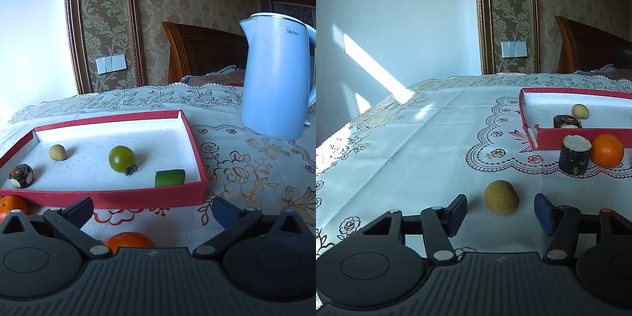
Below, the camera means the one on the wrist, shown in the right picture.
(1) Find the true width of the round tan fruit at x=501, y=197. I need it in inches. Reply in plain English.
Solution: Width-wise, the round tan fruit at x=501, y=197 comes in at 1.0 in.
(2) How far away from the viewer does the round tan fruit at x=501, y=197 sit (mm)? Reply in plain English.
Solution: The round tan fruit at x=501, y=197 sits 151 mm from the camera.
